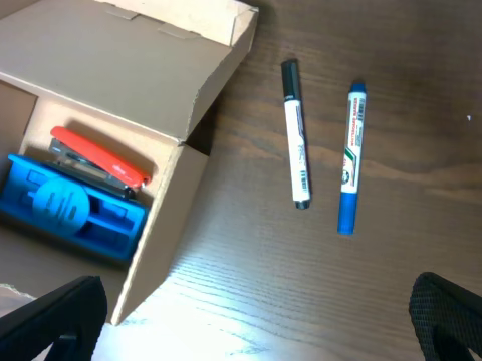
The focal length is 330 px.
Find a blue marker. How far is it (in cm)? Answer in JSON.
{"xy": [358, 89], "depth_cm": 30.0}
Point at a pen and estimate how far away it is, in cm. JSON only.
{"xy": [289, 65], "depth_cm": 30.5}
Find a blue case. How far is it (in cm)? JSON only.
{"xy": [97, 220], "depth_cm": 29.7}
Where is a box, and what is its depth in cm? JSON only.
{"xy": [83, 65], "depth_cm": 24.7}
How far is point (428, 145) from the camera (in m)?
0.31
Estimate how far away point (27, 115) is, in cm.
32.1
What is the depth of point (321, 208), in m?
0.31
